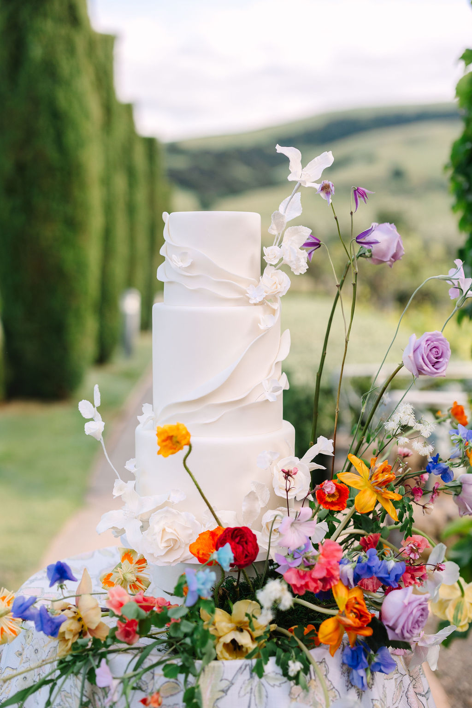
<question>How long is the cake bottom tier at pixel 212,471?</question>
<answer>0.25 meters</answer>
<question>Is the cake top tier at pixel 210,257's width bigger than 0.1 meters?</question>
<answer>yep</answer>
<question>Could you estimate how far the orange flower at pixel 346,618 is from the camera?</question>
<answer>1.12 meters</answer>
